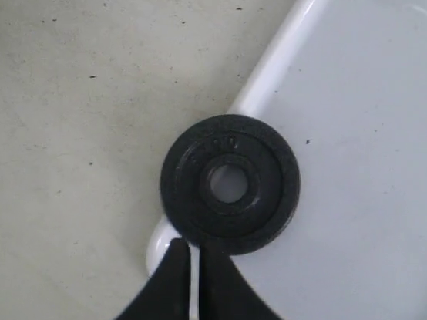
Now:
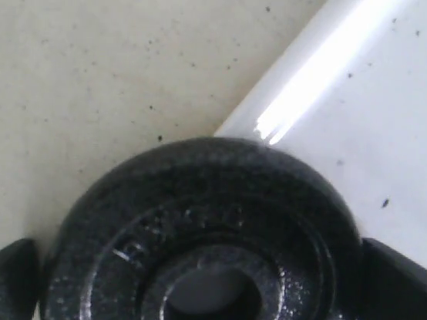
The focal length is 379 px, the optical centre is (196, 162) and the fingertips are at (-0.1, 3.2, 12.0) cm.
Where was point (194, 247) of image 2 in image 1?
[218, 155]
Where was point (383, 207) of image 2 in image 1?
[306, 143]
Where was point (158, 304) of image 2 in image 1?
[206, 179]
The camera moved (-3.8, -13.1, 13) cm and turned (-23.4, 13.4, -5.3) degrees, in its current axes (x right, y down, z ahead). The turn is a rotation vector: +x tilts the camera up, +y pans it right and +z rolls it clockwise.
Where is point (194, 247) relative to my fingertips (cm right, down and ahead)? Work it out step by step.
Same point in image 1: (218, 155)
Lens distortion: small
With the camera's turn undone = (218, 155) rotated by (23.4, -13.4, 5.3) degrees = (134, -14)
Disparity in y = -14 - 247 = -261 px
Pixels from centre = -14 - 162 = -176 px
Depth = (focal length · move down - pixels from centre · move ahead) / disparity = (379 · (-13.1) - (-176) · 13) / (-261) = (-4964.9 - (-2288)) / (-261) = -2676.9 / (-261) = 10.3 cm
Right of the camera = (x - centre x) · depth / focal length = (194 - 196) · 10.3 / 379 = -0.1 cm
Down from the camera = (y - centre y) · depth / focal length = (247 - 162) · 10.3 / 379 = 2.3 cm
Offset = (right, down, depth) - fingertips = (-0.1, 2.3, 10.3) - (-0.1, 3.2, 12.0) = (0.0, -0.9, -1.7) cm
Is that point where the fingertips would close? maybe
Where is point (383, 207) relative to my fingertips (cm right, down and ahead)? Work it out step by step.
Same point in image 1: (306, 143)
Lens distortion: small
With the camera's turn undone = (306, 143) rotated by (23.4, -13.4, 5.3) degrees = (229, -14)
Disparity in y = -14 - 207 = -221 px
Pixels from centre = -14 - 162 = -176 px
Depth = (focal length · move down - pixels from centre · move ahead) / disparity = (379 · (-13.1) - (-176) · 13) / (-221) = (-4964.9 - (-2288)) / (-221) = -2676.9 / (-221) = 12.1 cm
Right of the camera = (x - centre x) · depth / focal length = (383 - 196) · 12.1 / 379 = 6.0 cm
Down from the camera = (y - centre y) · depth / focal length = (207 - 162) · 12.1 / 379 = 1.4 cm
Offset = (right, down, depth) - fingertips = (6.0, 1.4, 12.1) - (-0.1, 3.2, 12.0) = (6.1, -1.8, 0.1) cm
Is that point where the fingertips would close? no
